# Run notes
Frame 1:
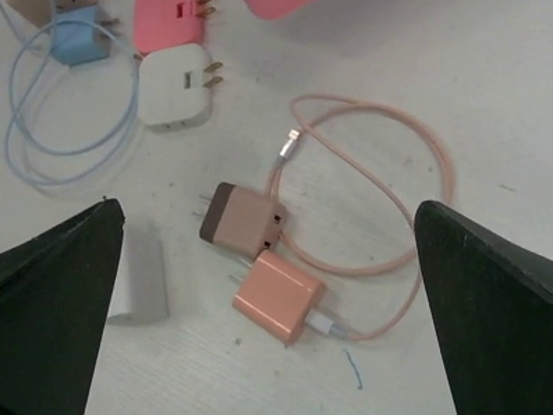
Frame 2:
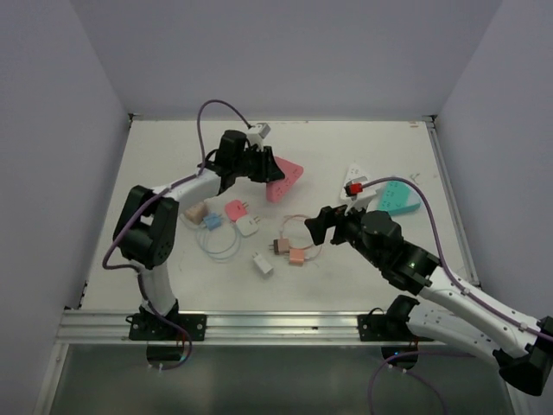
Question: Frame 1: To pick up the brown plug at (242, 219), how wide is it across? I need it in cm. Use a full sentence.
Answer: The estimated width of the brown plug at (242, 219) is 5.1 cm.

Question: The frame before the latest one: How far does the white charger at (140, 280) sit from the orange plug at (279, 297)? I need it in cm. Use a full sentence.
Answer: The estimated distance from the white charger at (140, 280) to the orange plug at (279, 297) is 11.2 cm.

